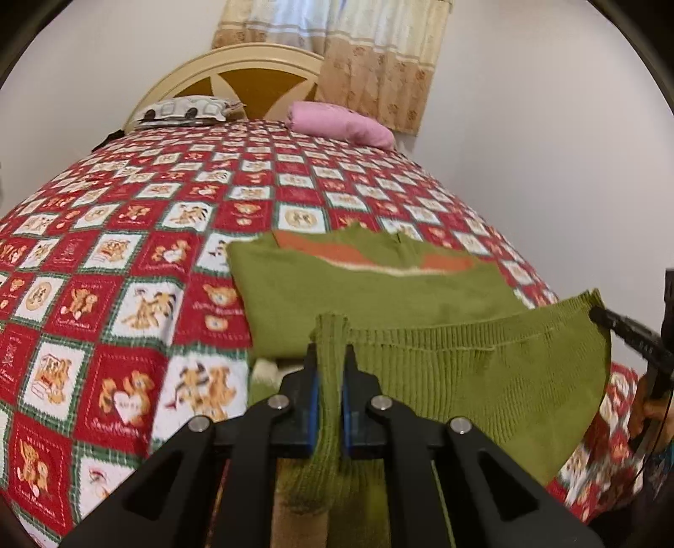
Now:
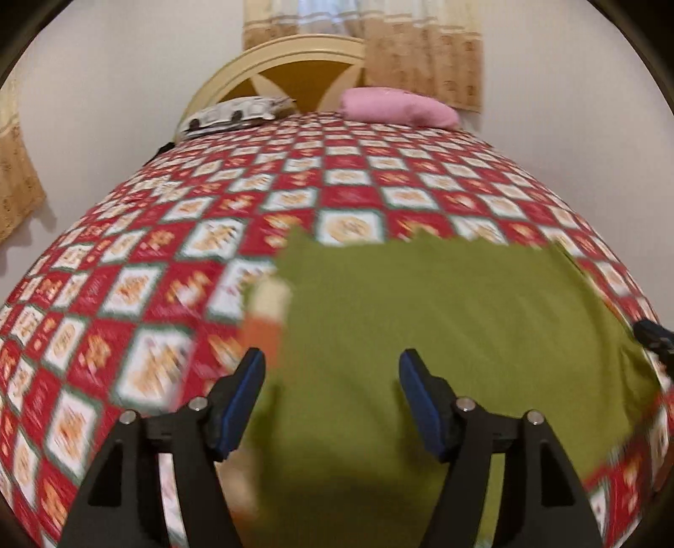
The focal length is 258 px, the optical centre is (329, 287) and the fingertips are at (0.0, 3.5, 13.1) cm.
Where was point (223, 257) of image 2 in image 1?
[199, 230]
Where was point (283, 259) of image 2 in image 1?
[252, 235]
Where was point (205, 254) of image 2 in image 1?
[183, 227]
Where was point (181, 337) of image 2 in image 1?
[171, 286]
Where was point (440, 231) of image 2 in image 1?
[370, 227]
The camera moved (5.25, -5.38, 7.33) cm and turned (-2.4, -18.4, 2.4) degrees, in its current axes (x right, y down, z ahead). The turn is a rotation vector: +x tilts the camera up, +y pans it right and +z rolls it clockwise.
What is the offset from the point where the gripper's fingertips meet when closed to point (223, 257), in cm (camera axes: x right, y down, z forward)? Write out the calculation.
Match in image 1: (199, 230)
Lens distortion: too large to triangulate
Estimated depth ≈ 28.8 cm
Right of the camera ≈ -12.6 cm
Down from the camera ≈ -3.5 cm
Offset = (right, down, depth) − fingertips = (-12.6, -3.5, 28.8) − (0.0, 3.5, 13.1) = (-12.6, -7.0, 15.7) cm
Between the fingers? no
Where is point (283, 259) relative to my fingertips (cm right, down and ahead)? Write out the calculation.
Match in image 1: (252, 235)
Lens distortion: small
With the camera's turn undone = (252, 235) rotated by (2.4, 18.4, -2.4) degrees = (334, 228)
Disparity in x = 334 − 283 = 51 px
Pixels from centre = 334 − 329 = 5 px
Depth = (focal length × move right − pixels from centre × move ahead) ÷ disparity = (258 × 5.25 − 5 × 7.33) ÷ 51 = (1354.5 − 36.65) ÷ 51 = 1317.85 ÷ 51 = 25.8 cm
Right of the camera = (x − centre x) × depth ÷ focal length = (283 − 329) × 25.8 ÷ 258 = -4.6 cm
Down from the camera = (y − centre y) × depth ÷ focal length = (259 − 287) × 25.8 ÷ 258 = -2.8 cm
Offset = (right, down, depth) − fingertips = (-4.6, -2.8, 25.8) − (0.0, 3.5, 13.1) = (-4.6, -6.3, 12.7) cm
Between the fingers? no
